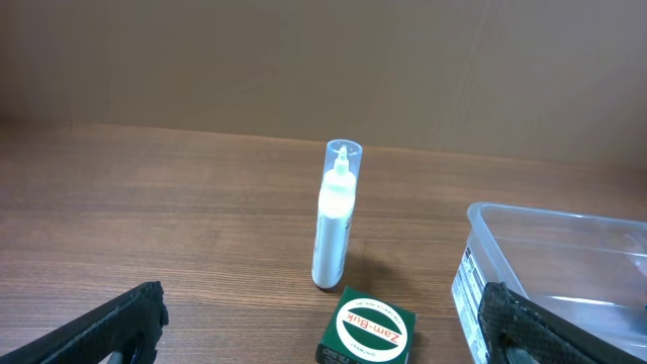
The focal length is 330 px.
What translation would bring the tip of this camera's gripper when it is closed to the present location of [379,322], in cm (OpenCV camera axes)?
(4.6, 7.8, 16.8)

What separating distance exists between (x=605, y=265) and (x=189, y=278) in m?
0.40

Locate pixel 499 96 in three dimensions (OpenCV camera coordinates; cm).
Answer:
(32.1, -15.8, 59.6)

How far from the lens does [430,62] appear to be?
56.3 centimetres

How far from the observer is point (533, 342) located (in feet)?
0.23

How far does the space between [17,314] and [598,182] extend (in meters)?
0.84

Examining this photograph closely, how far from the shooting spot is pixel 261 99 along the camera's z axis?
0.59 metres

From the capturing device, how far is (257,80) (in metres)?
0.57

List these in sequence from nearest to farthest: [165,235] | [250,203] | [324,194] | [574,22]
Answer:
[324,194]
[165,235]
[250,203]
[574,22]

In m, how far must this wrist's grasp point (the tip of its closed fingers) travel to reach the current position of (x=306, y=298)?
0.23

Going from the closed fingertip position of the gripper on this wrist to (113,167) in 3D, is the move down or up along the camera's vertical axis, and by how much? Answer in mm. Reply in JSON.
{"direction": "up", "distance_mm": 57}

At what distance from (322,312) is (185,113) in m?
0.47

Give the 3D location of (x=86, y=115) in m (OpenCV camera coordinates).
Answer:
(-0.439, -0.124, 0.599)

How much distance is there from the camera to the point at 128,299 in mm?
79

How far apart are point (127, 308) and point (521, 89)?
682 mm

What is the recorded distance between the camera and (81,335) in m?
0.06

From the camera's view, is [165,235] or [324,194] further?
[165,235]

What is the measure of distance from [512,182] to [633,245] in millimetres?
271

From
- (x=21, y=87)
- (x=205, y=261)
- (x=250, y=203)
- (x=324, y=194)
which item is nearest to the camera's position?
(x=324, y=194)

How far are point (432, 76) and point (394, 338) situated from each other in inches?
18.34

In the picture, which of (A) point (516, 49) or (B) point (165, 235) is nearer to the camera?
(B) point (165, 235)

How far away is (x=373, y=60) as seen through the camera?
0.56m

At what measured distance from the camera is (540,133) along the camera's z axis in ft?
2.08

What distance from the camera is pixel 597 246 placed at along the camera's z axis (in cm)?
30.4

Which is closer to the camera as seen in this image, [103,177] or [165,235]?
[165,235]

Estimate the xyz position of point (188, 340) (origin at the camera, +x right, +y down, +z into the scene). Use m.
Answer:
(-0.108, 0.125, 0.259)

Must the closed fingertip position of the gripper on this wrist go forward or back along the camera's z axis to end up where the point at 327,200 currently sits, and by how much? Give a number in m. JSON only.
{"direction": "forward", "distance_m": 0.178}
